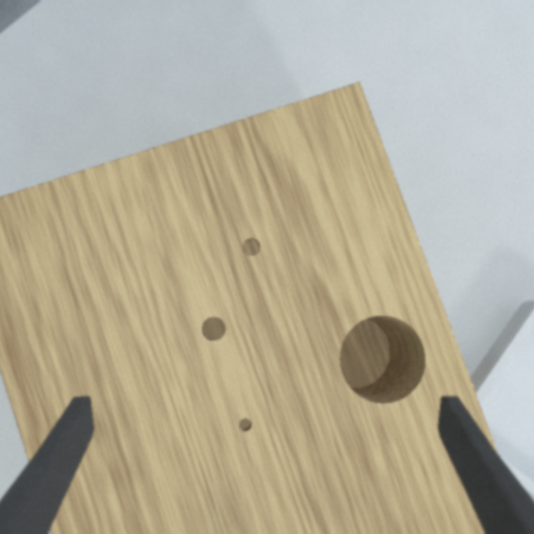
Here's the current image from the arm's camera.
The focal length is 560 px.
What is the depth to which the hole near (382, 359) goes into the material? ~41 mm
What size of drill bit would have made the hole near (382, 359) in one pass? ~29 mm
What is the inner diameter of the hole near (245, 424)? ~4 mm
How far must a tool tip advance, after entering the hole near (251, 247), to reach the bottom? ~5 mm
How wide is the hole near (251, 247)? ~6 mm
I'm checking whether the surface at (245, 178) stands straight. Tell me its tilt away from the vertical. ~90 deg
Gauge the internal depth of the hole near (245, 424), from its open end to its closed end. ~6 mm
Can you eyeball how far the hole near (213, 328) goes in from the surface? ~10 mm
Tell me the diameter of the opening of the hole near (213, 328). ~8 mm
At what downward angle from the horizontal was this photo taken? ~83 deg
